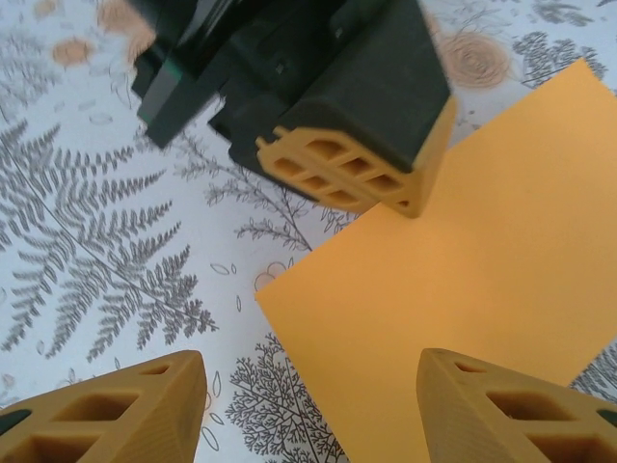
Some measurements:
Say the depth of the spot at (182, 333). Report lengths in m. Roughly is fine.
It's roughly 0.16 m from the lens.
depth of the spot at (469, 85)
Report lengths in m. Roughly is fine.
Depth: 0.20 m.
Can you tell me whether the spot at (516, 40) or the spot at (371, 274) is closer to the camera?
It looks like the spot at (371, 274) is nearer.
Can you see whether the spot at (491, 351) or the spot at (400, 25) is farther from the camera?
It would be the spot at (491, 351).
How much is the distance from the spot at (400, 25) to the spot at (371, 274), in m? Roughly is fine.
About 0.08 m, straight-line.
